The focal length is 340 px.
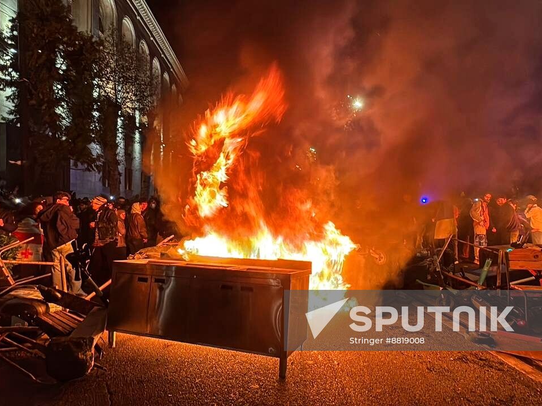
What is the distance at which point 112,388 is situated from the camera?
3.61 metres

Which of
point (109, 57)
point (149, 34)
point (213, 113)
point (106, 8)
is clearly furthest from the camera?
point (149, 34)

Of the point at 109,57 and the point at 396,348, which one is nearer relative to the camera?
the point at 396,348

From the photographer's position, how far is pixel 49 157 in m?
16.7

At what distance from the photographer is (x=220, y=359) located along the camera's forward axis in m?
4.29

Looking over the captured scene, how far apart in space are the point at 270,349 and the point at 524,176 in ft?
37.5

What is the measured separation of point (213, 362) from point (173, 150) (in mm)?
30943

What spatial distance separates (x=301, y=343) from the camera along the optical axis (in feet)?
13.8

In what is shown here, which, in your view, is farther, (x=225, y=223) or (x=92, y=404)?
(x=225, y=223)

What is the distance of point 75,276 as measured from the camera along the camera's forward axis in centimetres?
836

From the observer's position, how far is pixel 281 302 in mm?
3725

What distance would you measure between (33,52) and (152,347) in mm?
17158

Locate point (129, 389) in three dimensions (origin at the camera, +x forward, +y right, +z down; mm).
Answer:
(3575, -1451, 1927)

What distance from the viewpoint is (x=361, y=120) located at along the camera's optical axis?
855cm

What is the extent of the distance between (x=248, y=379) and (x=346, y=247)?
338 centimetres

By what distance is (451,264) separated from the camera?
23.7 ft

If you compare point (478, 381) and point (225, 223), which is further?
point (225, 223)

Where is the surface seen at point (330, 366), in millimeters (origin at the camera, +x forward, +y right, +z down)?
(4055, 727, 1981)

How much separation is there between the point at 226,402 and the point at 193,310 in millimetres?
1144

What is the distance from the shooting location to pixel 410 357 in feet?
13.9

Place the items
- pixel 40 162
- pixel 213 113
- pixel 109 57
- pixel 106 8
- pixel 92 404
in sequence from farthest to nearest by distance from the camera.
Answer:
pixel 106 8
pixel 109 57
pixel 40 162
pixel 213 113
pixel 92 404

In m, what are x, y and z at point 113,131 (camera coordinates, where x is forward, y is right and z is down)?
(19.29, -8.69, -3.98)

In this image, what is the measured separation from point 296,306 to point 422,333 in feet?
8.13
